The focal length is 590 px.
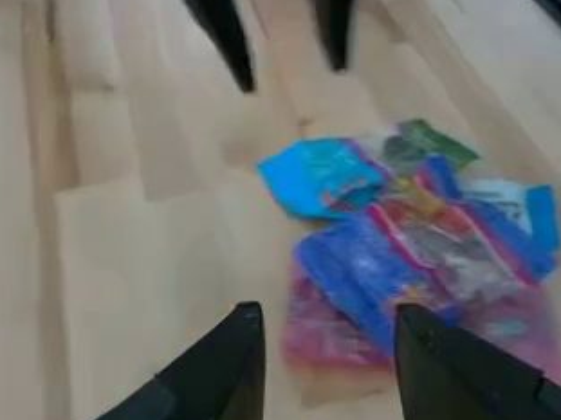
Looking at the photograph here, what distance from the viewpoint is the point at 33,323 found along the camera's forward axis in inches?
9.93

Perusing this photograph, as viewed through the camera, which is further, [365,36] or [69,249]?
[365,36]

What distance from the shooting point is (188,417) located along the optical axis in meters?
0.064

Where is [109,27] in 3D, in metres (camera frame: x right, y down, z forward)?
(-0.112, -0.118, 0.382)

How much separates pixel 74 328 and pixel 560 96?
286mm

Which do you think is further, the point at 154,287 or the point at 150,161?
the point at 150,161

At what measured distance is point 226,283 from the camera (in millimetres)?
263

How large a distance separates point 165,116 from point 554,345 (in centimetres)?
22.8

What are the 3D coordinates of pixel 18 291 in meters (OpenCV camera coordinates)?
(-0.118, 0.037, 0.262)

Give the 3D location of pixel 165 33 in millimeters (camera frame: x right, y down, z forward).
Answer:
(-74, -113, 377)

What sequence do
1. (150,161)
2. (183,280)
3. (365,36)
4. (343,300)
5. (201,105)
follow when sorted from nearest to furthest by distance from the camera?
(343,300) < (183,280) < (150,161) < (201,105) < (365,36)

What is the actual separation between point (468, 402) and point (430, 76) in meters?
0.300

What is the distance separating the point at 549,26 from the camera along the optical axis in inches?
14.76

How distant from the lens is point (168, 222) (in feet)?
0.933

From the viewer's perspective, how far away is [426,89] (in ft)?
1.117

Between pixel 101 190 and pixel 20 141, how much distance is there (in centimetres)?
6.3

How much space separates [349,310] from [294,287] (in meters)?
0.030

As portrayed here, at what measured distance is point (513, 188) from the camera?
27.5cm

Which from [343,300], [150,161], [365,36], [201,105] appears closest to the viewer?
[343,300]

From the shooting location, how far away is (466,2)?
392 millimetres

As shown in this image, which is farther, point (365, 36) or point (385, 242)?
point (365, 36)

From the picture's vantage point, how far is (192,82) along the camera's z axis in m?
0.348

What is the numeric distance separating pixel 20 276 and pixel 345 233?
0.491ft
